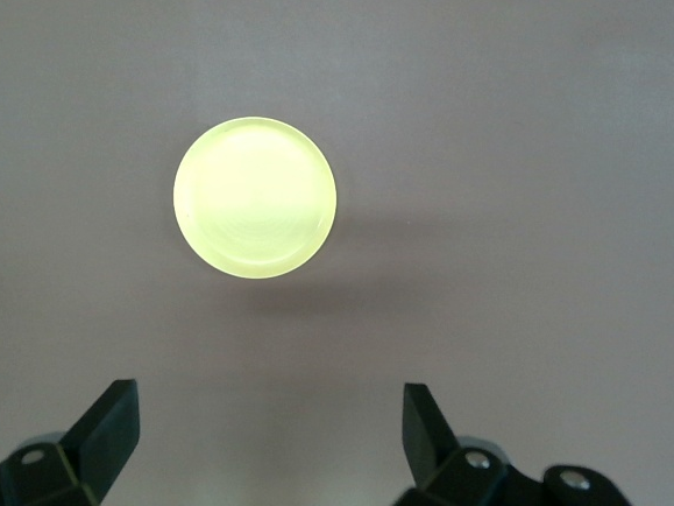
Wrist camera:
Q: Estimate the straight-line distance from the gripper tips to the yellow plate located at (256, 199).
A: 37.9 centimeters.
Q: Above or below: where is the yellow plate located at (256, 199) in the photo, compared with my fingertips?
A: Above.
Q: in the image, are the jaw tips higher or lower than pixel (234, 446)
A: Higher.
